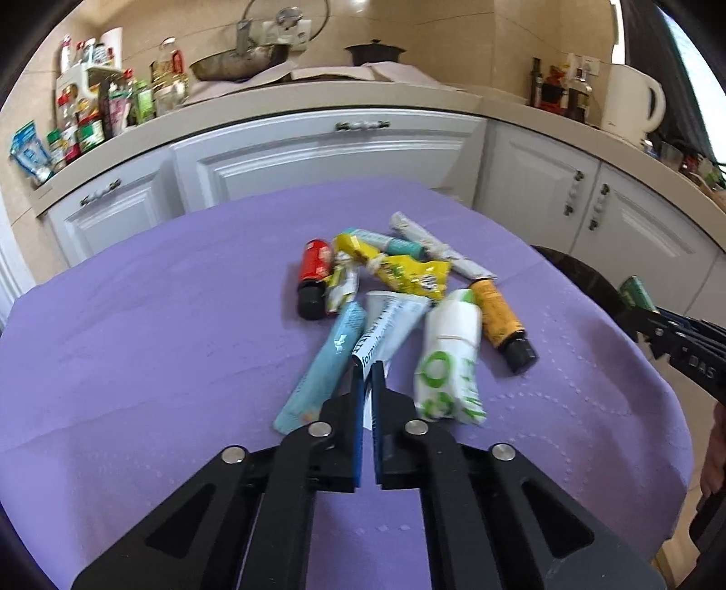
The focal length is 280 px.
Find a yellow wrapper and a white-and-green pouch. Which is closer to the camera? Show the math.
Yellow wrapper: at (408, 272), depth ≈ 20.0 cm
White-and-green pouch: at (449, 362), depth ≈ 13.3 cm
Comparison: 13.3 < 20.0
Answer: white-and-green pouch
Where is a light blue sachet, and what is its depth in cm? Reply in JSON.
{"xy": [327, 362], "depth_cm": 14.6}
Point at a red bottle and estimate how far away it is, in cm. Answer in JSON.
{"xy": [314, 267], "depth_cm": 19.7}
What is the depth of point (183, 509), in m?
0.042
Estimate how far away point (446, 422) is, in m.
0.133
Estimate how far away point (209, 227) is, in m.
0.293
